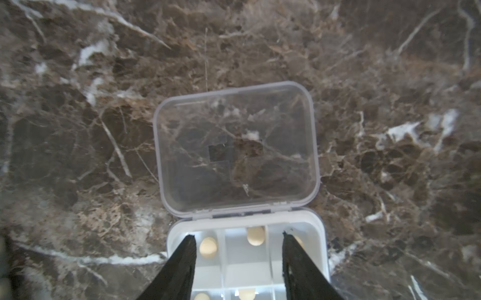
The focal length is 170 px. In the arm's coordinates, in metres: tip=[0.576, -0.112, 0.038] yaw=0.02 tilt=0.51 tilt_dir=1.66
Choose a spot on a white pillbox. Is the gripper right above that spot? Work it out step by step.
White pillbox: at (246, 259)
Spot straight below the gripper: (239, 231)
Offset right in the image ≈ 0.005 m
Offset up in the image ≈ -0.018 m
Image right, in the arm's axes = (cos(yaw), sin(yaw)) = (cos(0.02), sin(0.02)) = (1.000, 0.020)
Image up, in the arm's axes = (-sin(yaw), cos(yaw)) = (-0.020, 1.000)
Move = offset right × image right + offset up × image up = 0.005 × (1.000, 0.020) + (-0.018) × (-0.020, 1.000) = (0.005, -0.018) m
New position = tip + move = (0.576, -0.112) + (0.005, -0.018) = (0.581, -0.130) m
Length of the move = √(0.005² + (-0.018)²) = 0.019 m
Lined up (within 0.02 m)? 0.019 < 0.02, so yes
